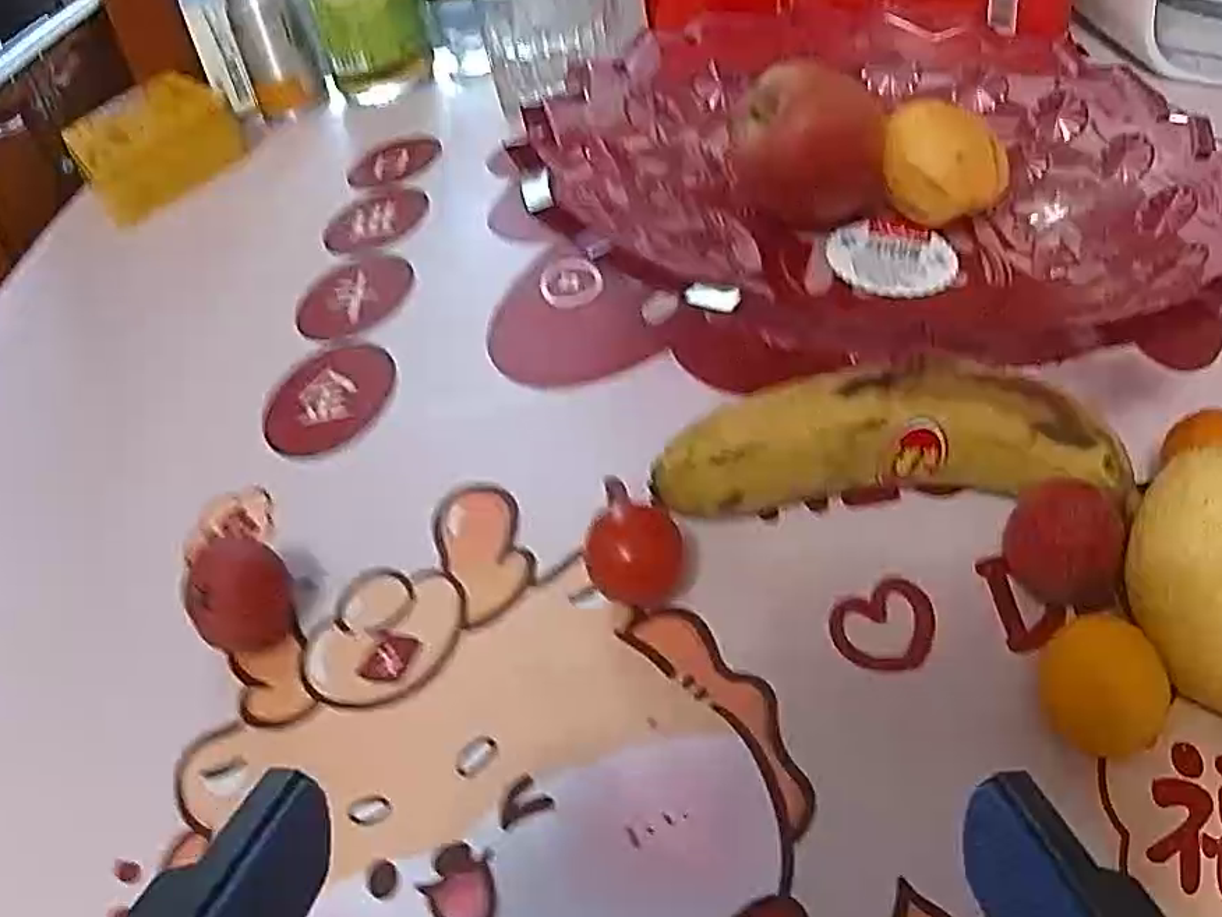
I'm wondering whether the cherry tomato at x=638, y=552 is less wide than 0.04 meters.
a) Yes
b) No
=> a
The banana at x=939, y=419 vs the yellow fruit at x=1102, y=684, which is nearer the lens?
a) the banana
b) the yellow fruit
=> b
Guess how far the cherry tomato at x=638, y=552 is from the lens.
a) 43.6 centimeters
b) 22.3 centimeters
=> b
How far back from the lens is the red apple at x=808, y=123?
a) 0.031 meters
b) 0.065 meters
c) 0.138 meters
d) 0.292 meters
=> d
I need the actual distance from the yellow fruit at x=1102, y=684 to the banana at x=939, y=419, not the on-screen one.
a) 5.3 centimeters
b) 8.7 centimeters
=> b
